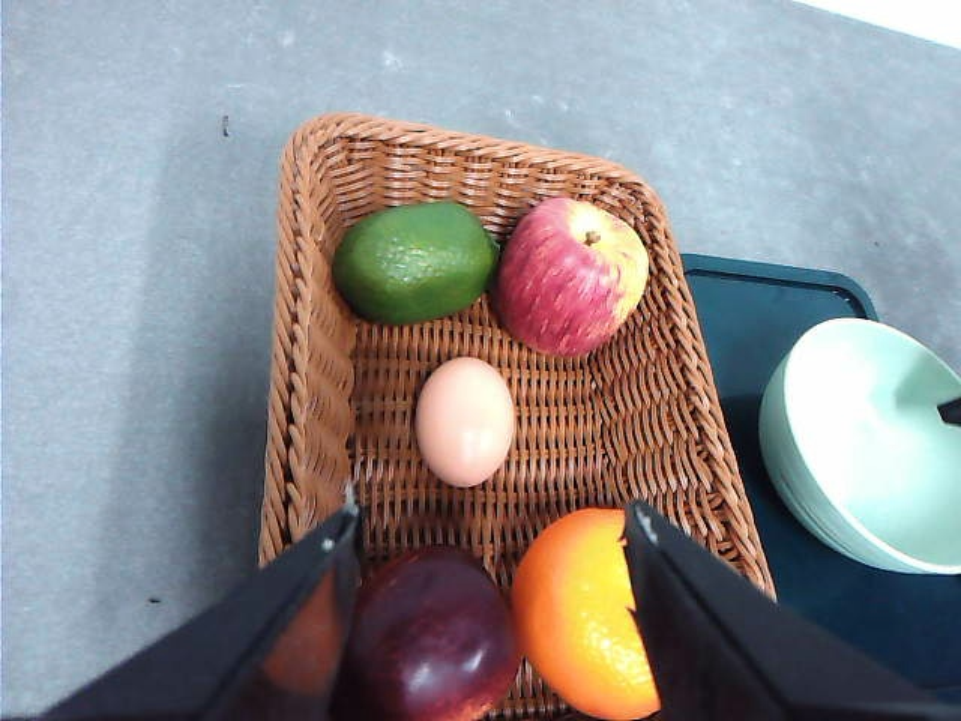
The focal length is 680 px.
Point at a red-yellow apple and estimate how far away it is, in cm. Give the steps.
Pixel: (571, 274)
Endpoints: (534, 348), (603, 210)
Span in pixels = sqrt((603 - 534)**2 + (348 - 210)**2) = 154 px
Actual span ~ 7.6 cm
Depth = focal length * actual span / span in pixels = 680 * 7.6 / 154 = 33.6 cm
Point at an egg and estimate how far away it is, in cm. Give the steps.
Pixel: (463, 422)
Endpoints: (465, 358), (465, 487)
Span in pixels = 487 - 358 = 129 px
Actual span ~ 5.8 cm
Depth = focal length * actual span / span in pixels = 680 * 5.8 / 129 = 30.6 cm
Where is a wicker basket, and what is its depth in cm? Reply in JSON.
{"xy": [308, 346], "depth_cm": 26.8}
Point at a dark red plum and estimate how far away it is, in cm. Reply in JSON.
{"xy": [433, 639], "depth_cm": 22.3}
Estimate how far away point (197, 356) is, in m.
0.317
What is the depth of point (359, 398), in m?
0.320
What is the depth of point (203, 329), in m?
0.324
